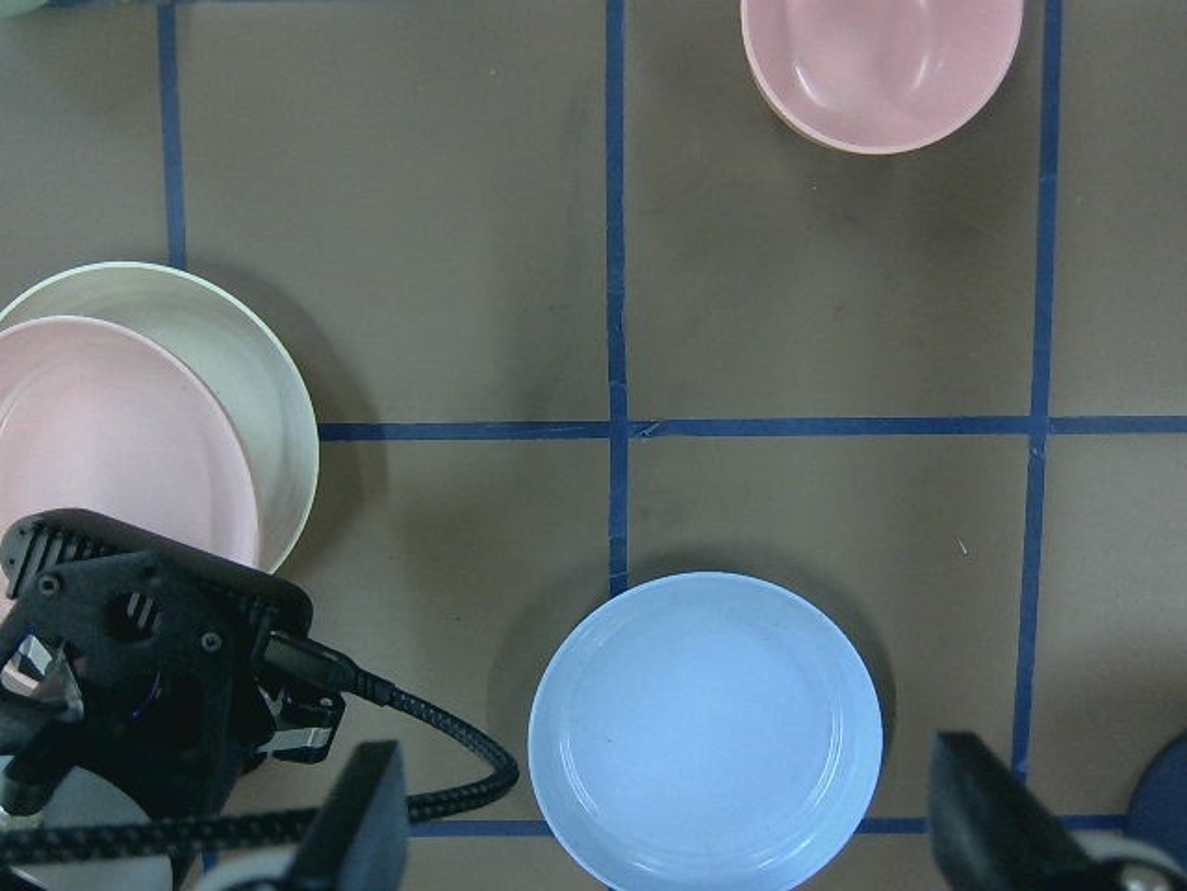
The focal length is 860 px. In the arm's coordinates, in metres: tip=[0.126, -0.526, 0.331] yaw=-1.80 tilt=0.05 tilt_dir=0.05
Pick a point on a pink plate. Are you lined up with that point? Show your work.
Pink plate: at (867, 75)
Going straight down, the gripper lands at: (628, 517)
Error right in the picture ≈ 0.134 m
Error up in the picture ≈ 0.242 m
Picture right, in the arm's axes = (cos(yaw), sin(yaw)) = (cos(-1.80), sin(-1.80)) = (-0.227, -0.974)
Picture up, in the arm's axes = (-sin(yaw), cos(yaw)) = (0.974, -0.227)
Move = error right × picture right + error up × picture up = 0.134 × (-0.227, -0.974) + 0.242 × (0.974, -0.227) = (0.205, -0.185) m
Goal = tip + move = (0.126, -0.526) + (0.205, -0.185) = (0.331, -0.711) m
Length of the move = √(0.205² + (-0.185)²) = 0.276 m
Lined up (within 0.02 m)? 0.276 ≥ 0.02, so no
